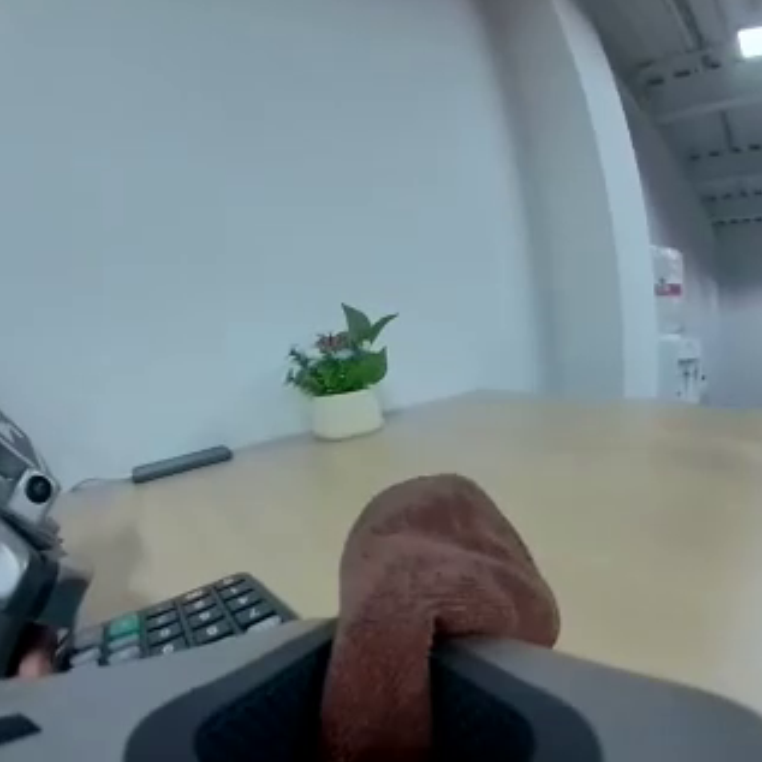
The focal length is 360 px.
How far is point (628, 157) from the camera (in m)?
1.11
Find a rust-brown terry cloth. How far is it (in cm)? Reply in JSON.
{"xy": [414, 580], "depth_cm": 9.2}
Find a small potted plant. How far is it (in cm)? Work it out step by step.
Location: (340, 376)
Opposite edges: (292, 366), (383, 377)
Size in pixels = sqrt((383 - 292)^2 + (377 - 366)^2) = 92 px
Real size ≈ 16.0 cm
Depth = focal length * real size / size in pixels = 360 * 16.0 / 92 = 62.6 cm
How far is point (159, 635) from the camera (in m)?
0.15
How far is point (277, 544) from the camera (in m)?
0.29
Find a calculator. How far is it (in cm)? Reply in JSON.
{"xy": [231, 606], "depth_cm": 17.6}
